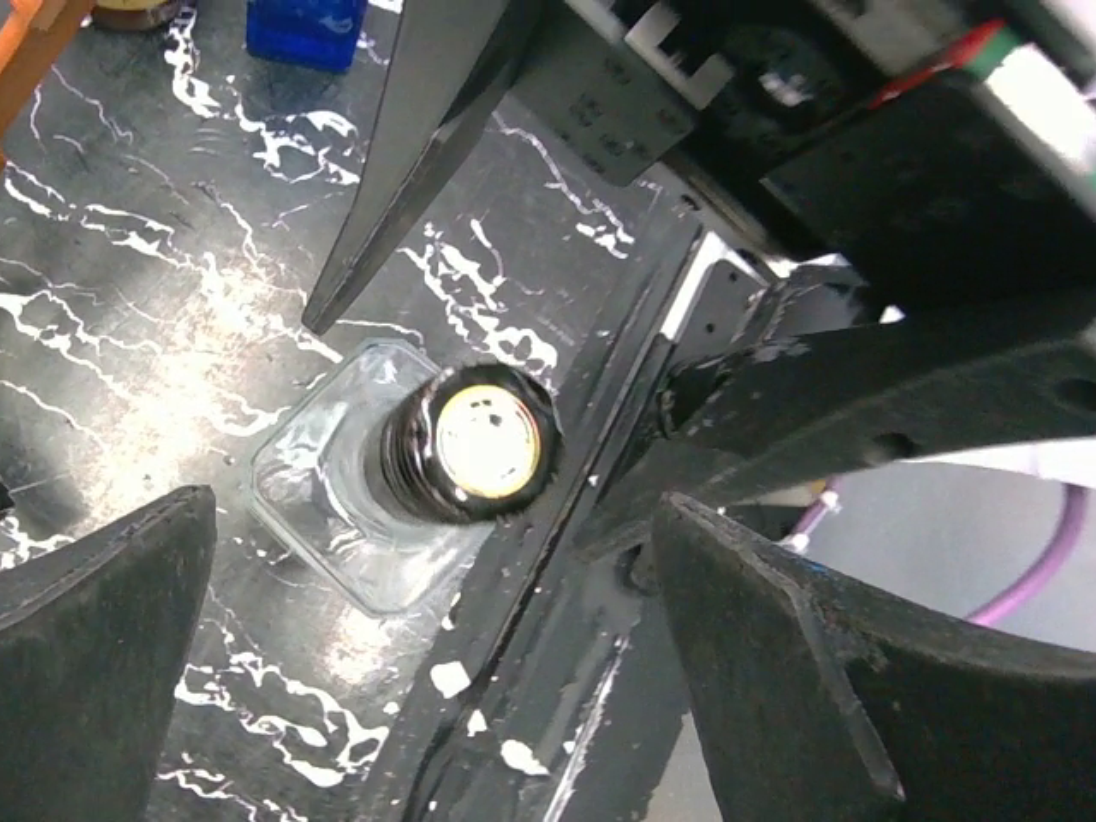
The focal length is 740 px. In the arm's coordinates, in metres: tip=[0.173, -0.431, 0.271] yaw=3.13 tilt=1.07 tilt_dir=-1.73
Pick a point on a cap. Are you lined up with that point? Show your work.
Cap: pixel (488, 439)
Spot straight below the gripper: (430, 506)
Gap right in the image ≈ 0.003 m
Gap up in the image ≈ 0.010 m
Image right, in the arm's axes = (cos(yaw), sin(yaw)) = (cos(3.13), sin(3.13)) = (-1.000, 0.012)
Image up, in the arm's axes = (-sin(yaw), cos(yaw)) = (-0.012, -1.000)
Move = gap right · image right + gap up · image up = 0.003 · (-1.000, 0.012) + 0.010 · (-0.012, -1.000) = (-0.003, -0.010) m
New position = tip + move = (0.173, -0.431) + (-0.003, -0.010) = (0.170, -0.441) m
Length of the move = √((-0.003)² + (-0.010)²) = 0.010 m
Lined up (within 0.02 m)? 0.010 < 0.02, so yes
